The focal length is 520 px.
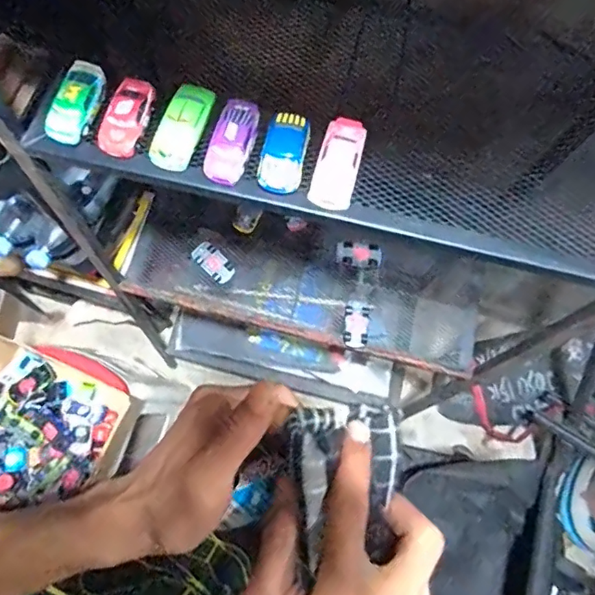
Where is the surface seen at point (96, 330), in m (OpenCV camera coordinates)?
(-0.558, 0.086, 1.455)

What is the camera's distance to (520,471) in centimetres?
89.8

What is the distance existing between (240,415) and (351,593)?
9.0 centimetres

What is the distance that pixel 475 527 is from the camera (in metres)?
0.94

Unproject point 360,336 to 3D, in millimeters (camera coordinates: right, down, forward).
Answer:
(94, 56, 806)

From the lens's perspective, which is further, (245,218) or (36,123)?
(245,218)

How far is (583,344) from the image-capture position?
3.854 feet

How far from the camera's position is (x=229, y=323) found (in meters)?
1.16

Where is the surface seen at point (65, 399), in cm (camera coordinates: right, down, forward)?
(-40.4, 17.5, 92.4)

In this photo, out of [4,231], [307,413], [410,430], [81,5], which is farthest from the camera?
[410,430]

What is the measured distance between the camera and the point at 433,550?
0.27m

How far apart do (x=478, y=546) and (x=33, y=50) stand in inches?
39.23

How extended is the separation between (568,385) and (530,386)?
0.10 meters

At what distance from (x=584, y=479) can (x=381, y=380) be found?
1.886ft

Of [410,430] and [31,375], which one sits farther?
[410,430]

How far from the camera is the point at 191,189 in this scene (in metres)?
0.47

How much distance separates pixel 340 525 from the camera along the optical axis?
10.20 inches

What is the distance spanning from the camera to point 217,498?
0.834 ft

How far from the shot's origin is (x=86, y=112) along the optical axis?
0.45 meters

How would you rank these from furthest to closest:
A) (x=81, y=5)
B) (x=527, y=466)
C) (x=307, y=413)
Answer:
(x=527, y=466), (x=81, y=5), (x=307, y=413)

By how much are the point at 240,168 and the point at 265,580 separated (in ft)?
1.01

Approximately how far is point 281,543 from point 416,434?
1242 mm

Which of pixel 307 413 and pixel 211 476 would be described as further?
pixel 307 413
